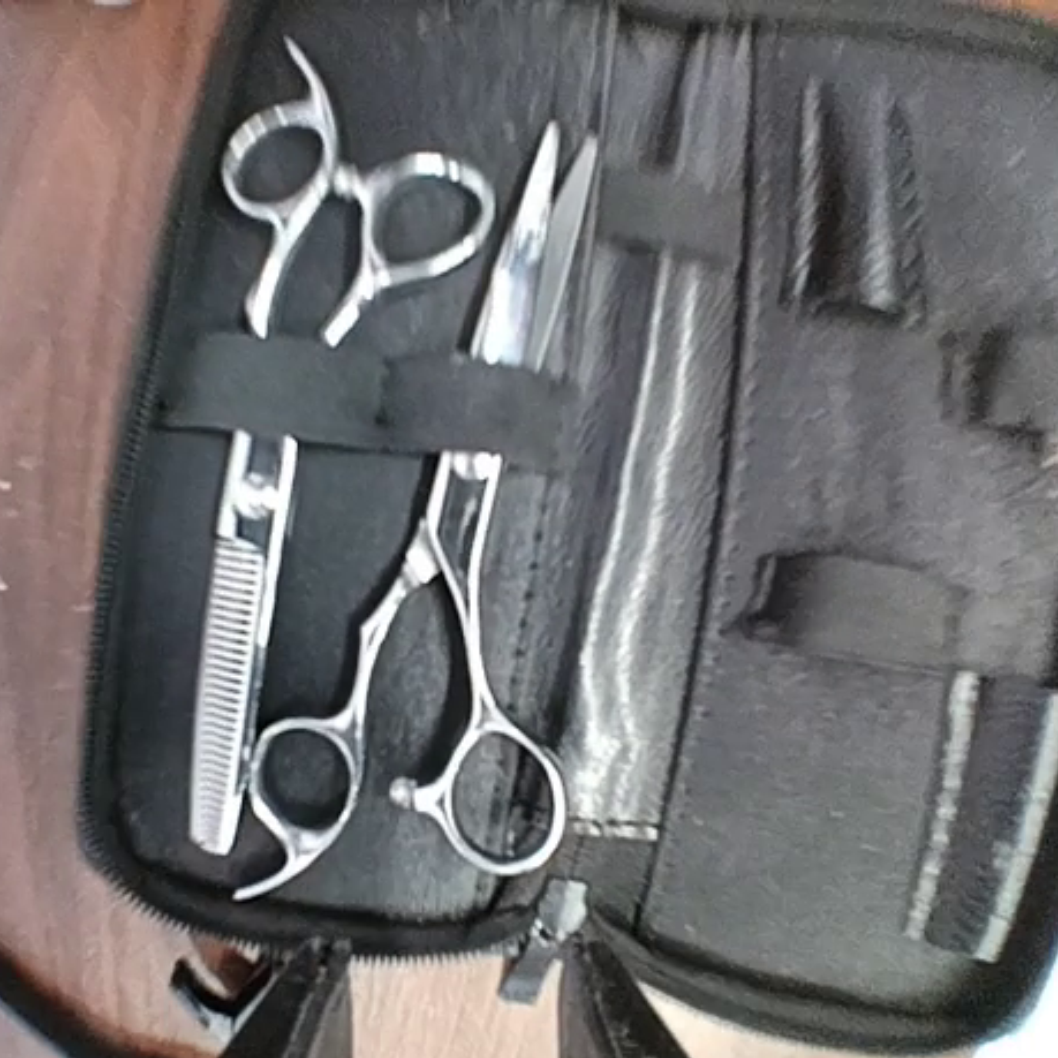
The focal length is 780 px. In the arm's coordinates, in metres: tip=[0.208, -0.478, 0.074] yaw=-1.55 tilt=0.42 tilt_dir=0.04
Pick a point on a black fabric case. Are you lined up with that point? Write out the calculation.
Black fabric case: at (833, 535)
Spot straight below the gripper: (456, 842)
Offset right in the picture ≈ 0.070 m
Offset up in the picture ≈ 0.061 m
Picture right, in the arm's axes = (cos(yaw), sin(yaw)) = (cos(-1.55), sin(-1.55)) = (0.021, -1.000)
Picture up, in the arm's axes = (-sin(yaw), cos(yaw)) = (1.000, 0.021)
Move = offset right × picture right + offset up × picture up = 0.070 × (0.021, -1.000) + 0.061 × (1.000, 0.021) = (0.062, -0.069) m
Target = tip + move = (0.208, -0.478) + (0.062, -0.069) = (0.270, -0.547) m
Length of the move = √(0.062² + (-0.069)²) = 0.093 m
Lined up (within 0.02 m)? 0.093 ≥ 0.02, so no
